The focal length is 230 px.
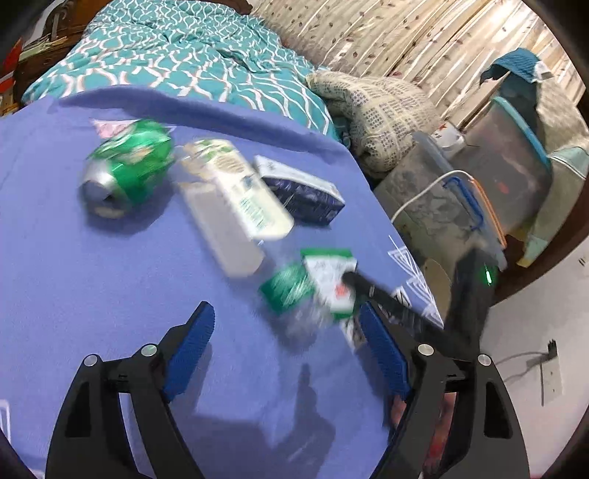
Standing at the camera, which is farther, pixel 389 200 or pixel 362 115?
pixel 389 200

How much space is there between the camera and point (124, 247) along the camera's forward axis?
154mm

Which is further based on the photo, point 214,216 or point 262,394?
point 214,216

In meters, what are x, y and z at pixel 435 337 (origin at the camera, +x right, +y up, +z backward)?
(0.116, -0.071, -0.142)

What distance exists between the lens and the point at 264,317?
190mm

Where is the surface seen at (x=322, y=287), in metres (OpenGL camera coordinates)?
(0.035, -0.042, -0.232)

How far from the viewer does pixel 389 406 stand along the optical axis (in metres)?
0.196

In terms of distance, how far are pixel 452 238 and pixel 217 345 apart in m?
0.639

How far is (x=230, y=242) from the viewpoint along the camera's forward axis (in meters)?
0.216

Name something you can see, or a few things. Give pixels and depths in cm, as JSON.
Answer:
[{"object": "blue cloth", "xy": [110, 294], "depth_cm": 12.9}, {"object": "crushed green can", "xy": [126, 167], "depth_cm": 13.5}]

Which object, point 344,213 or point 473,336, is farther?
point 344,213

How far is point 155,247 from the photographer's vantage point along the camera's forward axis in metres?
0.171

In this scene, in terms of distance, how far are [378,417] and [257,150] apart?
41.4 centimetres

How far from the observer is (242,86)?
47.7 centimetres

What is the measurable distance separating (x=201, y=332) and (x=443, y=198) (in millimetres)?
644

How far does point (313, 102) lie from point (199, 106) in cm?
44.6

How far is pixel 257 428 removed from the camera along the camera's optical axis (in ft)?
0.427

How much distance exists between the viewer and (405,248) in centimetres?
41.8
